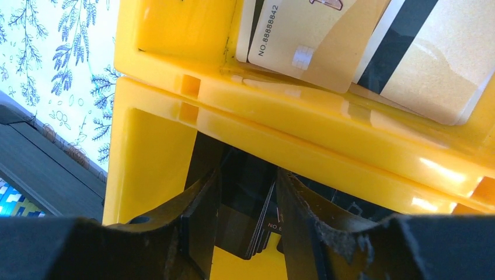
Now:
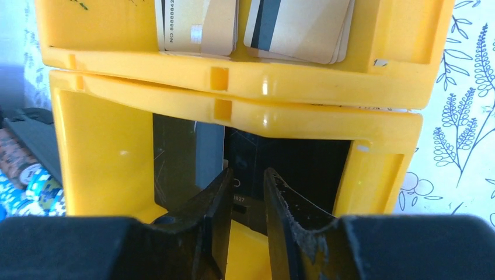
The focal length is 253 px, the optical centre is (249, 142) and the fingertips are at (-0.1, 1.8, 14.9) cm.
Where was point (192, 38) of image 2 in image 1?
[294, 60]
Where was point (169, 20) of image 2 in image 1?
[264, 28]
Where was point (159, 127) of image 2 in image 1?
[204, 152]
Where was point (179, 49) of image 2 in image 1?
[270, 67]
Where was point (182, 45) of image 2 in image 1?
[276, 63]
